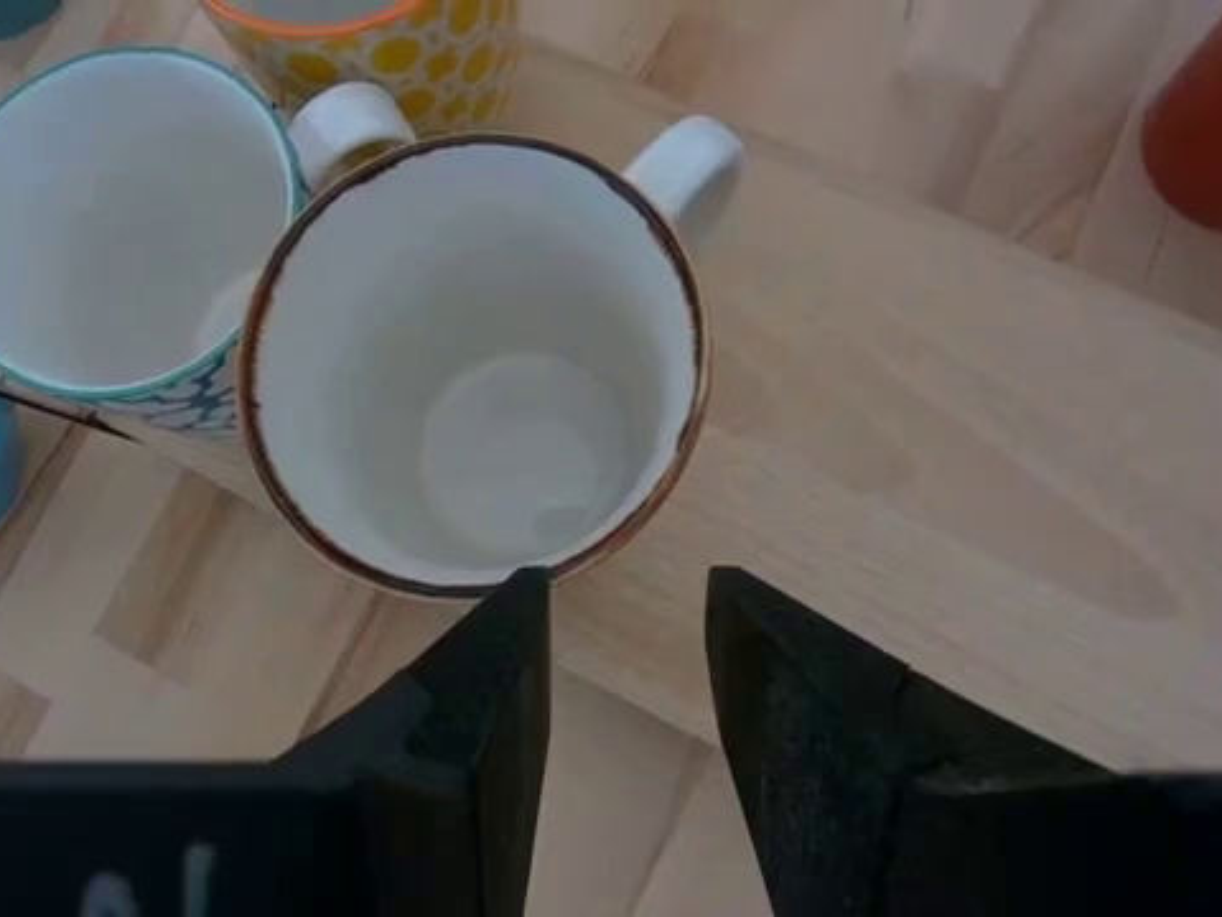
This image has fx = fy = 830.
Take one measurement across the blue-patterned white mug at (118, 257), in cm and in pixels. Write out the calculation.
Physical size ≈ 8.3 cm
Opposite edges: (41, 388), (228, 73)
Apparent size = √((228 - 41)² + (388 - 73)²) = 366 px
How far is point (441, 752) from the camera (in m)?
0.061
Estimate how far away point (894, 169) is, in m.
0.335
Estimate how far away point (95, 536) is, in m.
0.322
